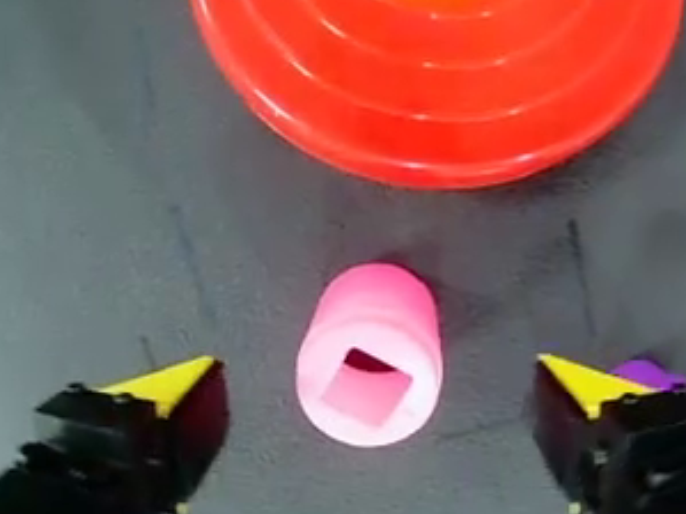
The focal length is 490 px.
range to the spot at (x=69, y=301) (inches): 7.0
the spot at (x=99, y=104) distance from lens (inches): 6.3
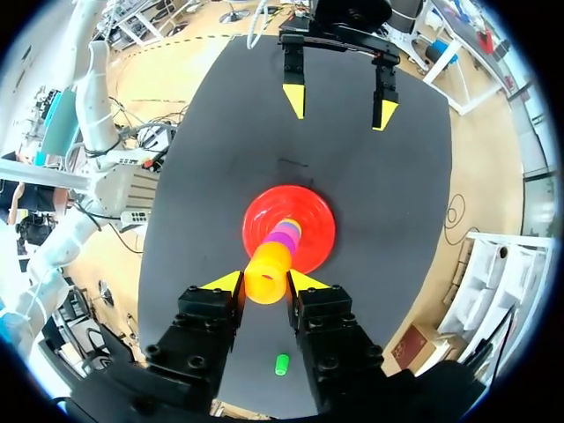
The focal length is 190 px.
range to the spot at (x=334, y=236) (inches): 12.3
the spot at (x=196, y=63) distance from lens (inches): 42.4
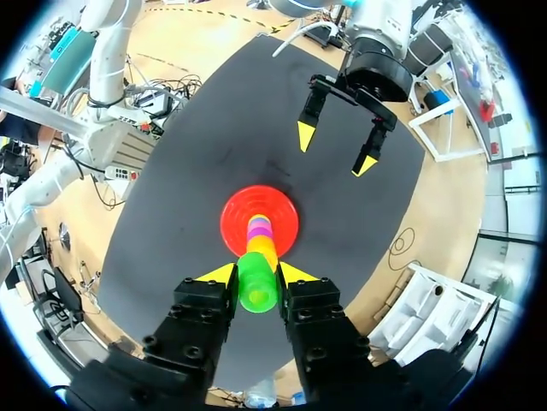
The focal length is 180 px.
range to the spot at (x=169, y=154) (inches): 15.5
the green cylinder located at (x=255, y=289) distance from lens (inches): 3.8
